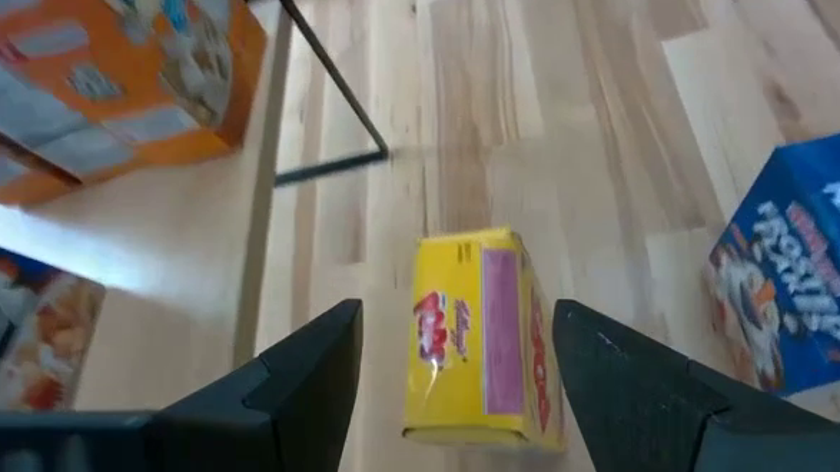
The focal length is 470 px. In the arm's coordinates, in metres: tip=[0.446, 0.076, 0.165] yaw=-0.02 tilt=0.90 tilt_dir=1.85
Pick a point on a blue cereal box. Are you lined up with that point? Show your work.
Blue cereal box: at (793, 259)
Where the gripper would land if lowered straight down: (504, 365)
Error right in the picture ~ 0.097 m
Error up in the picture ~ 0.034 m
Picture right, in the arm's axes = (cos(yaw), sin(yaw)) = (cos(-0.02), sin(-0.02)) = (1.000, -0.020)
Picture up, in the arm's axes = (-sin(yaw), cos(yaw)) = (0.020, 1.000)
Move = error right * picture right + error up * picture up = 0.097 * (1.000, -0.020) + 0.034 * (0.020, 1.000) = (0.098, 0.032) m
New position = tip + move = (0.446, 0.076) + (0.098, 0.032) = (0.544, 0.108) m
Length of the move = sqrt(0.098**2 + 0.032**2) = 0.103 m
Lined up (within 0.02 m)? 0.103 >= 0.02, so no
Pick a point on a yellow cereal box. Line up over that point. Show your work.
Yellow cereal box: at (484, 388)
Where the gripper would land if lowered straight down: (504, 365)
Error right in the picture ~ -0.007 m
Error up in the picture ~ -0.007 m
Picture right, in the arm's axes = (cos(yaw), sin(yaw)) = (cos(-0.02), sin(-0.02)) = (1.000, -0.020)
Picture up, in the arm's axes = (-sin(yaw), cos(yaw)) = (0.020, 1.000)
Move = error right * picture right + error up * picture up = -0.007 * (1.000, -0.020) + (-0.007) * (0.020, 1.000) = (-0.007, -0.007) m
New position = tip + move = (0.446, 0.076) + (-0.007, -0.007) = (0.439, 0.069) m
Length of the move = sqrt((-0.007)**2 + (-0.007)**2) = 0.010 m
Lined up to begin with (within 0.02 m)? 0.010 < 0.02, so yes
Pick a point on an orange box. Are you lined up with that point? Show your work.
Orange box: at (112, 63)
Where the gripper would land if lowered straight down: (504, 365)
Error right in the picture ~ -0.103 m
Error up in the picture ~ 0.086 m
Picture right, in the arm's axes = (cos(yaw), sin(yaw)) = (cos(-0.02), sin(-0.02)) = (1.000, -0.020)
Picture up, in the arm's axes = (-sin(yaw), cos(yaw)) = (0.020, 1.000)
Move = error right * picture right + error up * picture up = -0.103 * (1.000, -0.020) + 0.086 * (0.020, 1.000) = (-0.101, 0.088) m
New position = tip + move = (0.446, 0.076) + (-0.101, 0.088) = (0.345, 0.164) m
Length of the move = sqrt((-0.101)**2 + 0.088**2) = 0.134 m
Lined up (within 0.02 m)? 0.134 >= 0.02, so no
